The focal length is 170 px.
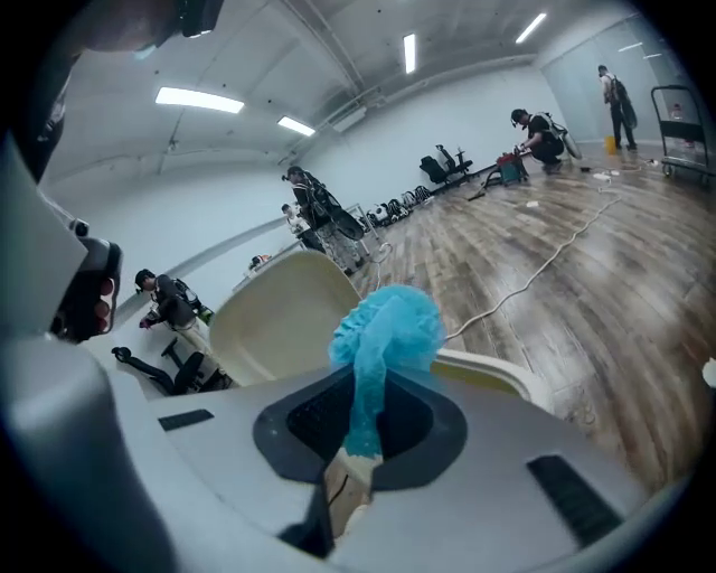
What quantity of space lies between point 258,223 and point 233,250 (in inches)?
34.86

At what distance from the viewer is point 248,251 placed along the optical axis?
107.72 inches

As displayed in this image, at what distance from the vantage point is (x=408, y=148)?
3.896 metres

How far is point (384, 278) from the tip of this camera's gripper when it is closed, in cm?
146.1

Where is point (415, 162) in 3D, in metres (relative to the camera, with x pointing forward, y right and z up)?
(4.056, 1.472, 3.254)

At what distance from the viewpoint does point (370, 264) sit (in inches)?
83.07

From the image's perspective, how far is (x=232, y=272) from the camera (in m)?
2.353

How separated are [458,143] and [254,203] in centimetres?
536.7

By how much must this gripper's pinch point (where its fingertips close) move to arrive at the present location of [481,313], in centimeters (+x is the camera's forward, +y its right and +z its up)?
(54.1, 53.4, -10.5)

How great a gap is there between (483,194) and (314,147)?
15.949ft

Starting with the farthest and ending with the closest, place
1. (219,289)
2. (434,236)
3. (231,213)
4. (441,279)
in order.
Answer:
1. (231,213)
2. (219,289)
3. (434,236)
4. (441,279)

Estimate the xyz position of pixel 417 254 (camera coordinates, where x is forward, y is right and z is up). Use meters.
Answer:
(1.575, 0.531, 0.232)

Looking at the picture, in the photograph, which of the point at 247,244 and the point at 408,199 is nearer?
the point at 247,244

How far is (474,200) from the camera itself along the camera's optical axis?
2.041 m

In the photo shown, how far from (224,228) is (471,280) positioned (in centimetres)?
347.7

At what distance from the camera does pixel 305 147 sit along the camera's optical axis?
4240 mm

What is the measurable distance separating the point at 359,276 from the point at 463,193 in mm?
2753

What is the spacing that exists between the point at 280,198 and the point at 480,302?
458.9cm

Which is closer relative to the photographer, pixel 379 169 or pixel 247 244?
pixel 247 244

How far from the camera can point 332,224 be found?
2000 millimetres

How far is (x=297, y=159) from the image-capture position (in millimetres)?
4499

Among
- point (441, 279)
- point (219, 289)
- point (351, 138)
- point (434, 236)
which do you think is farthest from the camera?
point (351, 138)

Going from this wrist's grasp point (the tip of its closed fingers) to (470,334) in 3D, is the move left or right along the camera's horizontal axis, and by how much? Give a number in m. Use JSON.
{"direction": "right", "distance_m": 0.449}

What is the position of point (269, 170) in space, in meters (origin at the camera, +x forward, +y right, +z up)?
(3.597, -2.462, 2.819)

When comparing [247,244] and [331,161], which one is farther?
[331,161]

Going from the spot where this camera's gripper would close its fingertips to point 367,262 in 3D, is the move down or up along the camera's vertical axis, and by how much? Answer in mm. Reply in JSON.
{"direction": "up", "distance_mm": 271}

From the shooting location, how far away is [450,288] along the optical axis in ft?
3.023
